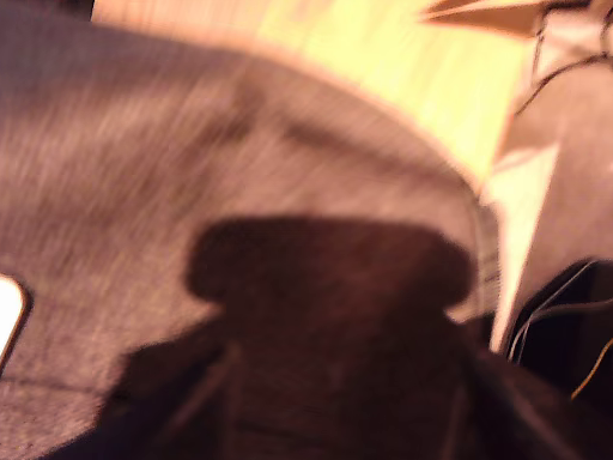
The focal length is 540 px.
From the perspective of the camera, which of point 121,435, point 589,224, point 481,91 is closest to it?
point 121,435

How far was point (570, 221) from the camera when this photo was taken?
1044 millimetres

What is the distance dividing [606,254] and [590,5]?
0.547 metres

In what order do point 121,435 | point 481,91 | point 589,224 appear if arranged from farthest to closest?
1. point 589,224
2. point 481,91
3. point 121,435

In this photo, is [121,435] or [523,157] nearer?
[121,435]

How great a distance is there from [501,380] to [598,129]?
1.140 metres

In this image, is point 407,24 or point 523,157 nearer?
point 407,24

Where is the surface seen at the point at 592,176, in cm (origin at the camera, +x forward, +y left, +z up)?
(105.5, -56.5, 10.5)

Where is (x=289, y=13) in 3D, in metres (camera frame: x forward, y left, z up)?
(0.371, 0.012, 0.146)

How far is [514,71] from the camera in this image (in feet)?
1.073

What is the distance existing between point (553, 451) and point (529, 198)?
107.7cm

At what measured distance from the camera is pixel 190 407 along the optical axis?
102 millimetres

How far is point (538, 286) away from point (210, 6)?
865 mm

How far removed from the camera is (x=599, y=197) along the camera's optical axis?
1.042 m

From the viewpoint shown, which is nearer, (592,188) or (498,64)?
(498,64)

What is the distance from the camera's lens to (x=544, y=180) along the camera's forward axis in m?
1.078

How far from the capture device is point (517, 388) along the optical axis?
0.100 m

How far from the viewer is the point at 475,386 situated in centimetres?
11.8

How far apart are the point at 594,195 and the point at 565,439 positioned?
3.610 feet

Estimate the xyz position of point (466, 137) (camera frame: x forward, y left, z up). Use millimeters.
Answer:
(322, -96, 56)

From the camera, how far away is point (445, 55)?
337 millimetres

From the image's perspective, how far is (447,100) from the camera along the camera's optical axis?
33.0cm

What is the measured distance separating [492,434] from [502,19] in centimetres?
29.7
